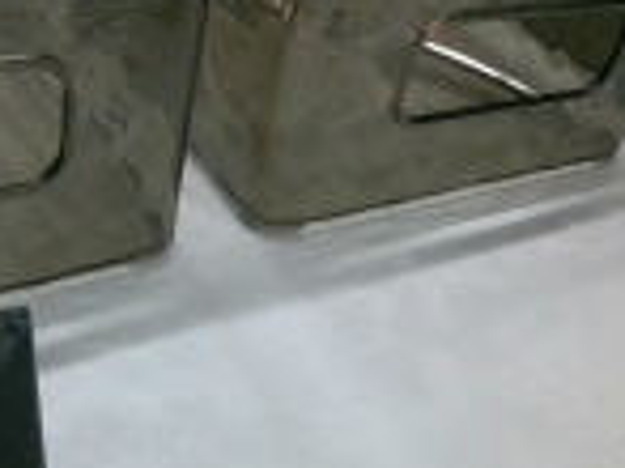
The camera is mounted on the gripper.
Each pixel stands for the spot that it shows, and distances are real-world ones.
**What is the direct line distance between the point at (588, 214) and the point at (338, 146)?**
approx. 97 mm

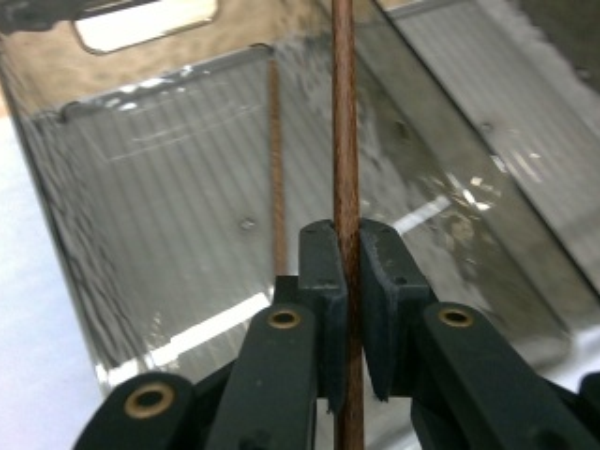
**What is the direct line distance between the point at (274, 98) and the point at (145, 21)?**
approx. 89 mm

